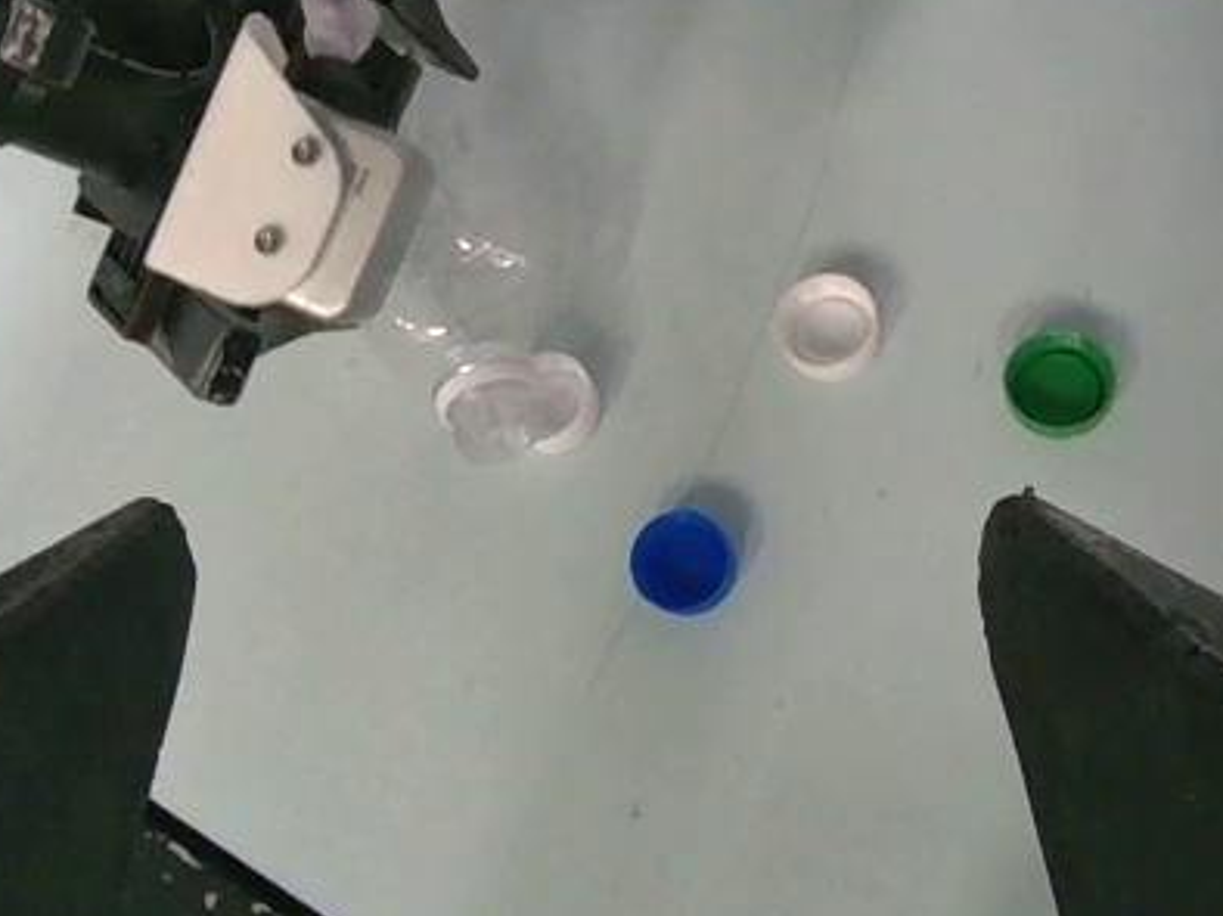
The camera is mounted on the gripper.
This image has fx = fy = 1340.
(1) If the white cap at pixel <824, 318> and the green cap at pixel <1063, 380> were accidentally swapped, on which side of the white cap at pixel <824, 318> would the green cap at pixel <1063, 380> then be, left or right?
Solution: left
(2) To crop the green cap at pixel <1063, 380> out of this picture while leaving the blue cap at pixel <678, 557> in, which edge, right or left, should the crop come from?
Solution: right
